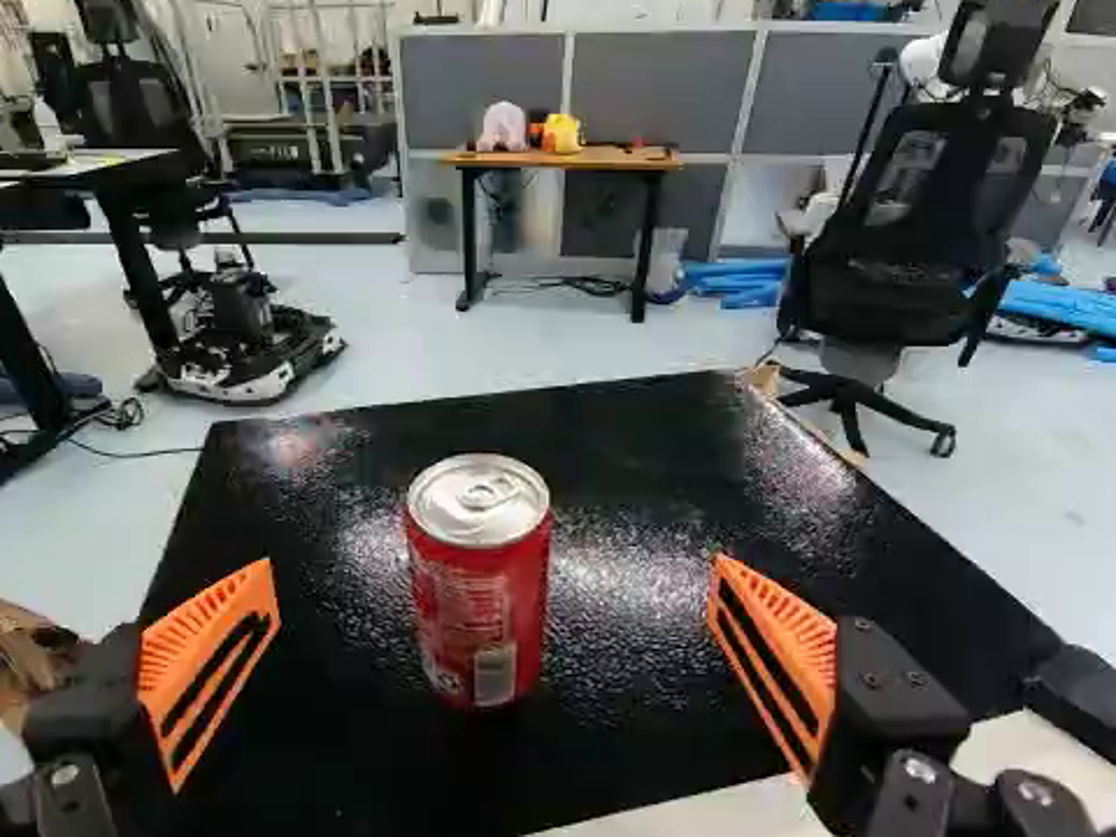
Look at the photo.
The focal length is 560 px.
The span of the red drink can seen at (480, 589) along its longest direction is 0.4 feet.
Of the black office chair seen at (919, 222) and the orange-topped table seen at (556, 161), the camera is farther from the orange-topped table.
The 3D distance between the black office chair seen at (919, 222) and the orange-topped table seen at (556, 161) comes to 4.5 feet.
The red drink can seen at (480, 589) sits 0.7 feet from the camera.
